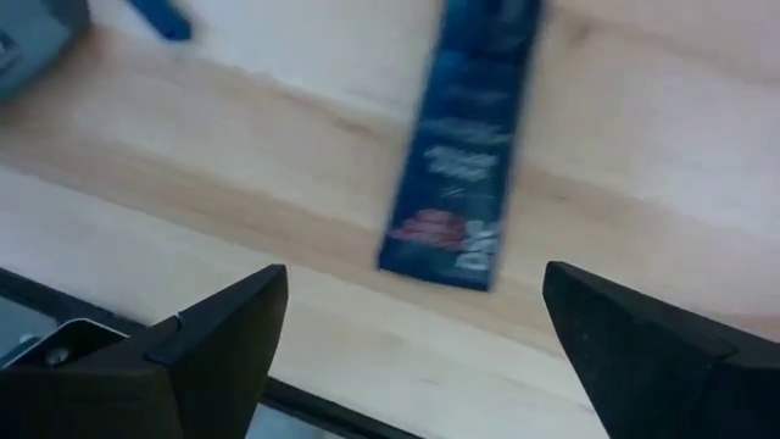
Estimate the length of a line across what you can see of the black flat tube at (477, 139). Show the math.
Physical span ~ 2.9 cm
Endpoints: (416, 128), (513, 146)
Span in the image = sqrt((513 - 416)**2 + (146 - 128)**2) = 99 px
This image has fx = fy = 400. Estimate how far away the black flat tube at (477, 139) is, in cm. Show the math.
Distance from the camera = focal length * physical span / span in the image = 400 * 2.9 / 99 = 11.7 cm
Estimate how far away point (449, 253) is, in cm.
14.2
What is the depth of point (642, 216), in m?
0.133
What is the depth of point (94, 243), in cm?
19.3
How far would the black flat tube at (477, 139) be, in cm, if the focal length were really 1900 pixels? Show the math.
Distance from the camera = focal length * physical span / span in the image = 1900 * 2.9 / 99 = 55.7 cm
